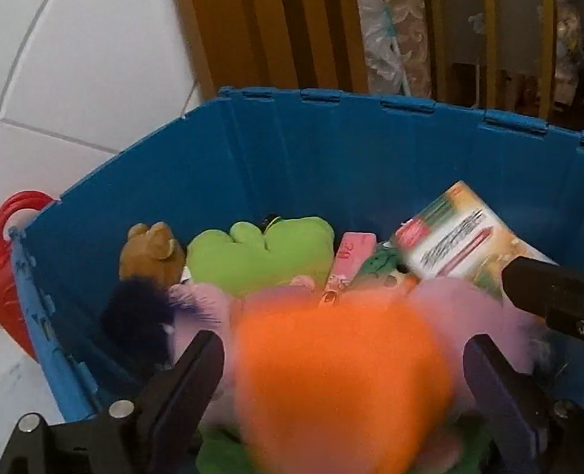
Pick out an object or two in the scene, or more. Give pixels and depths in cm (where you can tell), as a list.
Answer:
- handle (2, 221)
- pink printed packet (349, 260)
- bright green plush cushion (260, 254): 43.1 cm
- small brown plush bear (154, 252): 39.7 cm
- open blue plastic storage crate (399, 150): 37.1 cm
- white tiled wall (23, 23)

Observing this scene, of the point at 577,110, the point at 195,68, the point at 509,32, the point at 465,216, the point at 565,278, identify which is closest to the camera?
the point at 565,278

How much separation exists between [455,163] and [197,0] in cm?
57.6

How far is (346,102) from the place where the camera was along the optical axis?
382 millimetres

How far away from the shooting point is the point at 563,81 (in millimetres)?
2274

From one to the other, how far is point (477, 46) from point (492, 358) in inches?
51.94

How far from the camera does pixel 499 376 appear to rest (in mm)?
77

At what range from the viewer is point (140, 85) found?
0.65 meters

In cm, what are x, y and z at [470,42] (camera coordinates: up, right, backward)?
(71.3, 62.0, -102.5)

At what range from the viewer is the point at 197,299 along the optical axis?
33.3 centimetres

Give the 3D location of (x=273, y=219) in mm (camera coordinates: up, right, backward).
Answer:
(29, -31, -587)

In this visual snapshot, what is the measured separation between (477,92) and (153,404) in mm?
1664

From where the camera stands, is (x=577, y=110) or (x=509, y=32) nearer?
(x=509, y=32)

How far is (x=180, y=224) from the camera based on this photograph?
0.55m

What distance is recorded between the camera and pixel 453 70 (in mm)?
1179

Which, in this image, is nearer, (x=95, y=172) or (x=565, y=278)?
(x=565, y=278)

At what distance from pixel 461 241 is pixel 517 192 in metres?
0.10

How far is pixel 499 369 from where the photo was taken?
0.262ft
